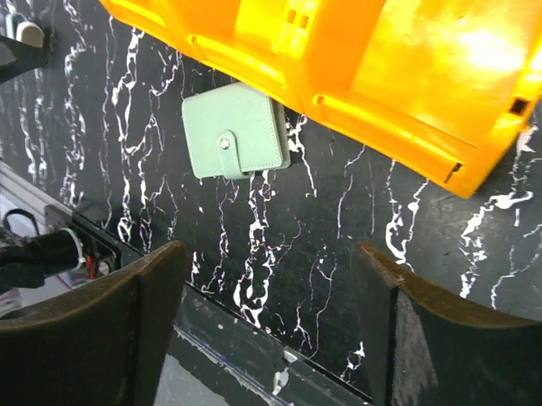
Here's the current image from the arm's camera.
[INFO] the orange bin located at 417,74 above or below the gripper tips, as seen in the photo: Above.
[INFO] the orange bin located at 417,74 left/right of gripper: Right.
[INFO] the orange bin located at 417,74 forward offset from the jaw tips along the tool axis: 13.6 cm.
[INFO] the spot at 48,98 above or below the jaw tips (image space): Above.
